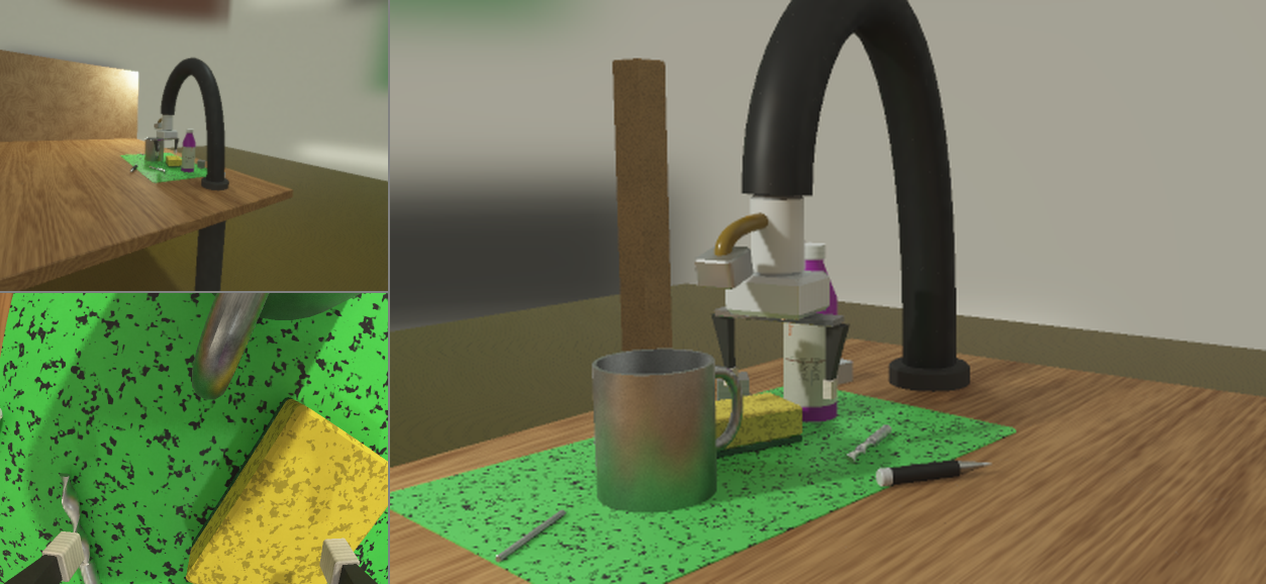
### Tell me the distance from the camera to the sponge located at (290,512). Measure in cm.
12.6

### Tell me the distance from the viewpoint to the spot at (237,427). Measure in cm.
15.4

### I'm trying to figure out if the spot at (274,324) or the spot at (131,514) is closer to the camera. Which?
spot at (274,324)

